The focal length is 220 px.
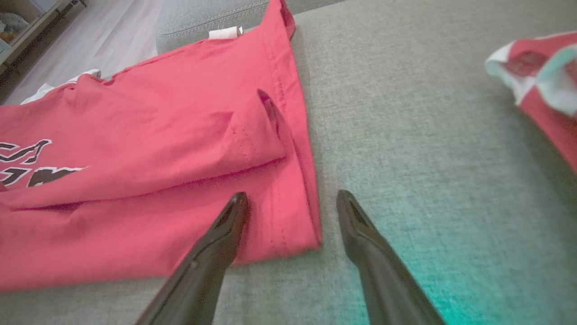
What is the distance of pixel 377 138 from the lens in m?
0.11

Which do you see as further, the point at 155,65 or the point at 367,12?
the point at 155,65

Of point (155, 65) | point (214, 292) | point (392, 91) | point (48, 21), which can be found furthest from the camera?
point (48, 21)

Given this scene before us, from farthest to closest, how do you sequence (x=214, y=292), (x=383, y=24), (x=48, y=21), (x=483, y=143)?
(x=48, y=21) > (x=383, y=24) > (x=483, y=143) > (x=214, y=292)

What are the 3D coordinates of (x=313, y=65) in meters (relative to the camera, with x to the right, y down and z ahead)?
(0.017, -0.079, 0.153)

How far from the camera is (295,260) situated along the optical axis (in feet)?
0.30

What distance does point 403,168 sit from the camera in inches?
3.93

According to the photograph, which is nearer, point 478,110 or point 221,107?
point 478,110

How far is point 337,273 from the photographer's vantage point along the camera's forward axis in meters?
0.09

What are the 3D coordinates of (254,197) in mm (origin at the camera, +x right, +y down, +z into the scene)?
(-16, 8, 107)

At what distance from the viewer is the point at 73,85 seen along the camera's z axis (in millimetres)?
218

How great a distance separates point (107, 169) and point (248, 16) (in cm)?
33.4

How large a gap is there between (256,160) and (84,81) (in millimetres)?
222

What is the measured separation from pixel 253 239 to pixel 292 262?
0.76 inches

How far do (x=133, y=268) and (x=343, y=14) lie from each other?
23.9cm

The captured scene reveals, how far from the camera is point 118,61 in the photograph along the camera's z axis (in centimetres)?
116.0

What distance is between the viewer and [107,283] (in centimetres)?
10.7

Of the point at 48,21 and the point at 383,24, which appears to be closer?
the point at 383,24

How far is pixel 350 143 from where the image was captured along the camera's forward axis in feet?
0.37

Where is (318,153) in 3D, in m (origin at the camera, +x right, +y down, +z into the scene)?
(0.015, -0.014, 0.114)

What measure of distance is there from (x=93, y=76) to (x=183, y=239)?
9.01 inches

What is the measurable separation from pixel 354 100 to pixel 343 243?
0.08 m

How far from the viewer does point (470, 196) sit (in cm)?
8.8
